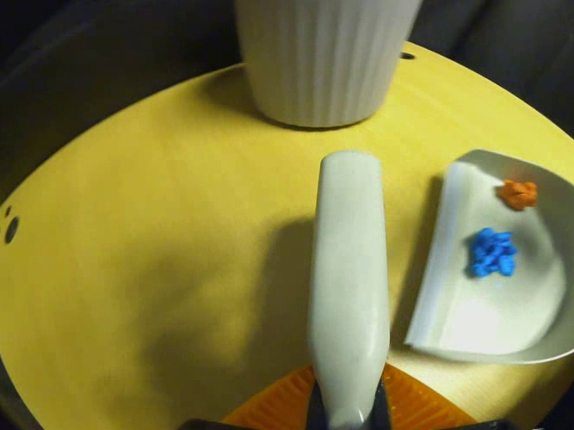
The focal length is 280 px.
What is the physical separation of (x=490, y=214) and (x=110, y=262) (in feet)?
1.116

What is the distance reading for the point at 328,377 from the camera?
0.303 feet

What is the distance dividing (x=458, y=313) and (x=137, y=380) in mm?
259

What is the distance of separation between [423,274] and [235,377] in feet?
0.520

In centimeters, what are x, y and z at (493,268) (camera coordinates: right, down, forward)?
(15.2, 4.3, 15.9)

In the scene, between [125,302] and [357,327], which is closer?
[357,327]

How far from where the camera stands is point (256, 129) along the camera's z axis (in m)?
0.271

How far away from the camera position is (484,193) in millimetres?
198

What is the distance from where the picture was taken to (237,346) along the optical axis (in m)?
0.166

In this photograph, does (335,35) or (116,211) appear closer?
(335,35)

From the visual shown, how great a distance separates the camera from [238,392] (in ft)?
0.487

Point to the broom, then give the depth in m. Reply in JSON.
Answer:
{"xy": [349, 270], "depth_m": 0.109}

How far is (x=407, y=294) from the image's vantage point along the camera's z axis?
0.560 feet

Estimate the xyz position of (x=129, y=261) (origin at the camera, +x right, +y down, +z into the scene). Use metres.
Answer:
(-0.140, 0.040, 0.210)

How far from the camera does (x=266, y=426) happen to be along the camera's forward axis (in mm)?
73

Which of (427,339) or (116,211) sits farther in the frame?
(116,211)

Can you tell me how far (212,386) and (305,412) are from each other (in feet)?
0.344

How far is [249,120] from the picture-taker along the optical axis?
0.280 m
